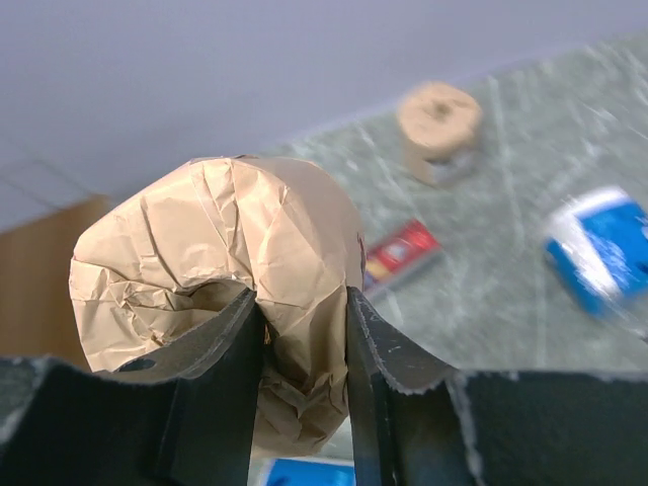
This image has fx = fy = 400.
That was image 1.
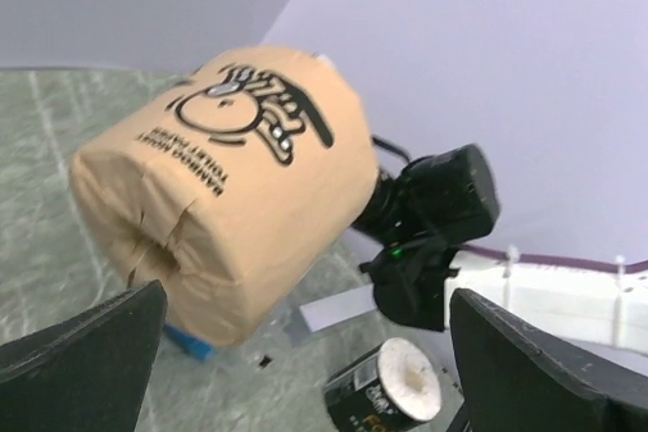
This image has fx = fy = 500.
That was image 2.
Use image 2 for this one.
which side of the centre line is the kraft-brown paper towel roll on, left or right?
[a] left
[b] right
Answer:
[a] left
